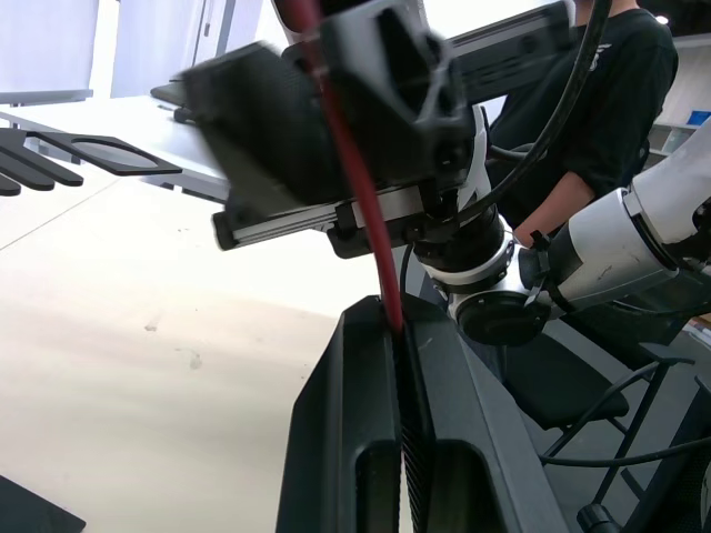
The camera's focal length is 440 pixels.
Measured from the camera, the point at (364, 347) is seventy-two millimetres away.
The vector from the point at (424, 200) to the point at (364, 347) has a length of seventy-four millimetres.
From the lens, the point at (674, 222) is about two hundred forty-six millimetres away.
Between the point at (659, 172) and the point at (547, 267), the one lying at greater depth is the point at (547, 267).
